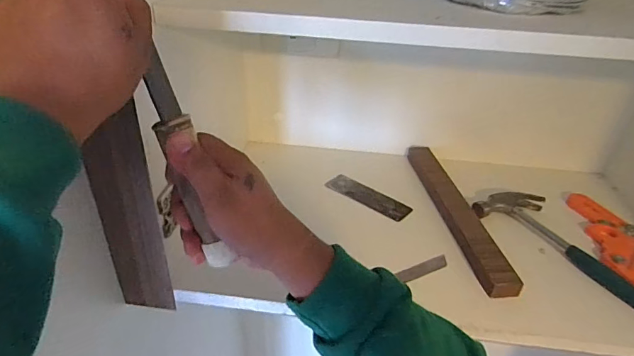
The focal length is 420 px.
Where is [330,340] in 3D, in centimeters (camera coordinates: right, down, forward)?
(1.1, 13.3, 34.3)

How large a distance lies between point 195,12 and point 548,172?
576 millimetres

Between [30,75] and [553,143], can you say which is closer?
[30,75]

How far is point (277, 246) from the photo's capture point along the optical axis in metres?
0.322

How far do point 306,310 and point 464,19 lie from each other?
33.7 cm

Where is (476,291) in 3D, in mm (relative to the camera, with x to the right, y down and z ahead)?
(180, 128, 472)

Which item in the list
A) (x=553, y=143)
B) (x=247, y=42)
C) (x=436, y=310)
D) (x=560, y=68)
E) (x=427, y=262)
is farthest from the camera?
(x=553, y=143)

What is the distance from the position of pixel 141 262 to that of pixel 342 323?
0.233 meters

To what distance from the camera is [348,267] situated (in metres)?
0.349

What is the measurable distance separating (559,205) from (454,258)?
0.207 meters

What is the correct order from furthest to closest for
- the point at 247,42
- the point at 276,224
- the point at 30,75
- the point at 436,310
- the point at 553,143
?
the point at 553,143 > the point at 247,42 > the point at 436,310 > the point at 276,224 > the point at 30,75

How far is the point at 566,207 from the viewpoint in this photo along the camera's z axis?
0.598 m

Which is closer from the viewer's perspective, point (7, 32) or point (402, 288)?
point (7, 32)

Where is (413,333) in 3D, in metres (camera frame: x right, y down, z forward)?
(0.078, 0.126, 0.338)

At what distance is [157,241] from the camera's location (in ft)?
1.386

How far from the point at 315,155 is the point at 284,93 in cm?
12.0

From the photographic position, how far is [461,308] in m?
0.455

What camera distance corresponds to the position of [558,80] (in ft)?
2.399

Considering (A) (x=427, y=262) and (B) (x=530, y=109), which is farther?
(B) (x=530, y=109)

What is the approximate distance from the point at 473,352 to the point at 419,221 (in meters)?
0.246

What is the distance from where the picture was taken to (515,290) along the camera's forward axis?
465mm

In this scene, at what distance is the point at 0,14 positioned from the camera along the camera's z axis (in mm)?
241

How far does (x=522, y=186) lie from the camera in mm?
699
